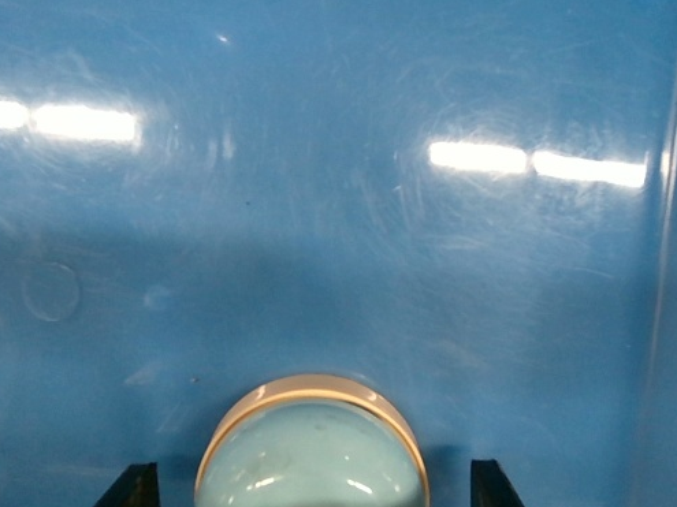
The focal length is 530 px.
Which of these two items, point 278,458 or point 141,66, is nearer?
point 278,458

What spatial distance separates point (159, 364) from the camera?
0.493 ft

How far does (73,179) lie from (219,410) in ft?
0.250

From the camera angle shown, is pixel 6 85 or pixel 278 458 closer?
pixel 278 458

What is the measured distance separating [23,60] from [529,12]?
137 millimetres

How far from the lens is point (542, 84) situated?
146 millimetres

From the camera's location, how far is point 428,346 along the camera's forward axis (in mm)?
151

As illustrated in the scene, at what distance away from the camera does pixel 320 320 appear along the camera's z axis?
15.0 cm

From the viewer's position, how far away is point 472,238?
0.149 meters

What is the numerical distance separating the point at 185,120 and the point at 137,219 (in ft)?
0.099

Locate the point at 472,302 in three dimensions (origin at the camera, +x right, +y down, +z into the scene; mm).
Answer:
(38, 14, 150)

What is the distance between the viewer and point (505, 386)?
5.97 inches

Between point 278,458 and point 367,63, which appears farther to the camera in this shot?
point 367,63

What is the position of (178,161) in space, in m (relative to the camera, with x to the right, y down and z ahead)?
(-0.044, -0.025, 0.147)

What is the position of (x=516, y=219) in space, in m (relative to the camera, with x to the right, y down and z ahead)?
(0.050, -0.010, 0.149)

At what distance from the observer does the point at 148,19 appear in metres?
0.144

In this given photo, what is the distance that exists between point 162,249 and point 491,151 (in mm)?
96

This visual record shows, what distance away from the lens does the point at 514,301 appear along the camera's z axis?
0.492 ft

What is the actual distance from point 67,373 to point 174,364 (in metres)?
0.031

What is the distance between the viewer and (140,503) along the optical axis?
13.4cm

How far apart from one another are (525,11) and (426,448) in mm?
126
